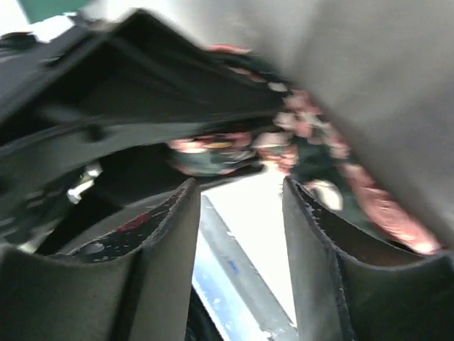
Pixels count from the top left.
To center the gripper on the floral fabric at 301,143, go left or right? Use a full sentence.
Answer: To bring the tool in line with the floral fabric at 301,143, nudge it right.
If we only count the gripper's forward direction, how far is the floral fabric at 301,143 from the fingertips? Use a full sentence.
Answer: Projected onto the approach axis, the distance from the fingertips to the floral fabric at 301,143 comes to 1.6 centimeters.
